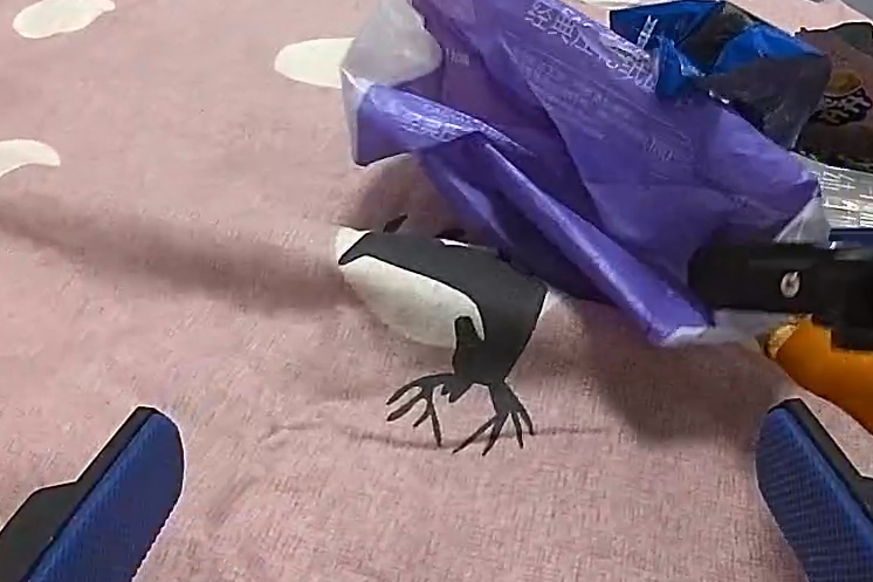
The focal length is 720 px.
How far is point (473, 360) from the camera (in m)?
0.190
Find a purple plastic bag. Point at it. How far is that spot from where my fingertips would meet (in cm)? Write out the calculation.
Where the fingertips would meet: at (470, 395), depth ≈ 13.1 cm
Purple plastic bag: at (536, 121), depth ≈ 21.4 cm
Forward = object depth - fingertip depth = 21.4 - 13.1 = 8.3 cm
Right of the fingertips ≈ 2.0 cm
Down from the fingertips ≈ -6.1 cm
Straight-line distance = sqrt(forward^2 + right^2 + down^2) = sqrt(8.3^2 + 2.0^2 + (-6.1)^2) = 10.5 cm
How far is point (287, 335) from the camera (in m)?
0.194
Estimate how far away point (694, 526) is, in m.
0.157
